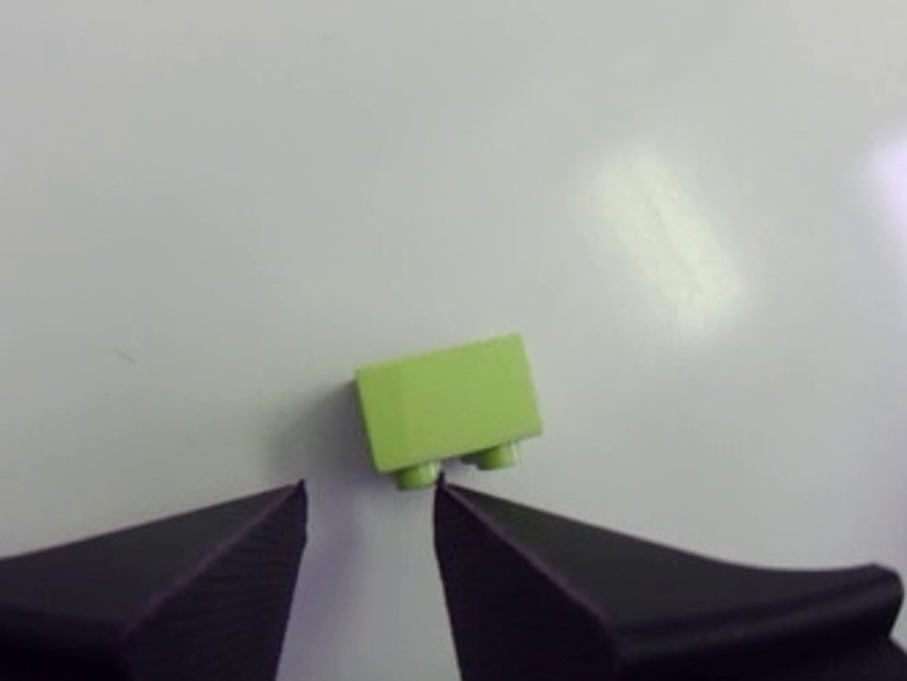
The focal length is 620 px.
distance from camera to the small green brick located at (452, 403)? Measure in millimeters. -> I'd say 107 mm.
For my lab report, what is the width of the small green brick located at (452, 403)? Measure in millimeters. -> My estimate is 19 mm.
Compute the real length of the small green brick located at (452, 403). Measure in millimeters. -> 31 mm.
